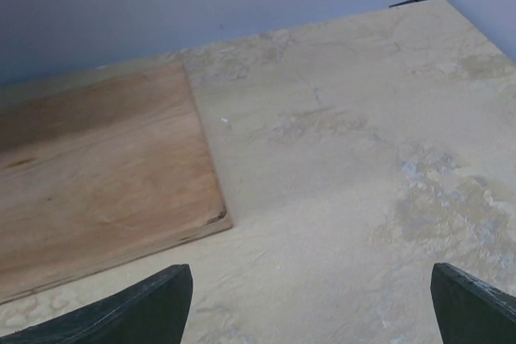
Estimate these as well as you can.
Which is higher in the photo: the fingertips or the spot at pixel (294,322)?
The fingertips
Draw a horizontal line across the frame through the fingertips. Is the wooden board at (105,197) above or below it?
Above
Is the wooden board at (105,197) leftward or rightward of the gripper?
Left
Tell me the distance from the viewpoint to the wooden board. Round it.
31 cm
